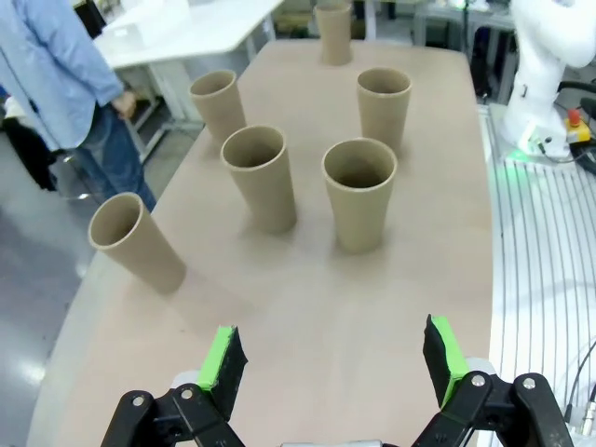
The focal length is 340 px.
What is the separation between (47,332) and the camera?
147.9cm

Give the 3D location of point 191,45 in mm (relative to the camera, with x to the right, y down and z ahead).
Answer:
(-409, -705, 1109)

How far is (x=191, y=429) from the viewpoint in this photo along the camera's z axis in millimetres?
77

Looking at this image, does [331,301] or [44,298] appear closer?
[331,301]

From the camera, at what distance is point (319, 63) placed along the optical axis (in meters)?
0.828

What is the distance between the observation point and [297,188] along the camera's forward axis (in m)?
0.584

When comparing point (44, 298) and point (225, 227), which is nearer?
point (225, 227)

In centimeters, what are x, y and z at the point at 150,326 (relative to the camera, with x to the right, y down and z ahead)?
(-22.9, 14.9, 47.1)

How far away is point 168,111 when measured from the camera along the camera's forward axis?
96.11 inches

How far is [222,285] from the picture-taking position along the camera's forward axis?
497 millimetres

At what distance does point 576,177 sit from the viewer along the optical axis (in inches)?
26.57

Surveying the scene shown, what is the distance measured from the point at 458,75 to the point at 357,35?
2014 millimetres

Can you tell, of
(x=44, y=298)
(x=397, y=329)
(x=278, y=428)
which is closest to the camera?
(x=278, y=428)

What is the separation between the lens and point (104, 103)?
90.1 centimetres

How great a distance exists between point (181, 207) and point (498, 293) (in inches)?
24.62

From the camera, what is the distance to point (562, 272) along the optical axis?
548mm

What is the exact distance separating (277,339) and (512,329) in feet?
1.414

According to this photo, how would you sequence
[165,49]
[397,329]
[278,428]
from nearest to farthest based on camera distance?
[278,428] < [397,329] < [165,49]

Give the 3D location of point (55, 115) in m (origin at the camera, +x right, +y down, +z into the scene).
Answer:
(-0.762, -0.357, 0.816)

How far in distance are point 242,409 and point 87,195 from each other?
2256 millimetres

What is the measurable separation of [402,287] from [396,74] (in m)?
0.338

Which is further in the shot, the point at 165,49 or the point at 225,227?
the point at 165,49

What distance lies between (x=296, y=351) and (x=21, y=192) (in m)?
3.172
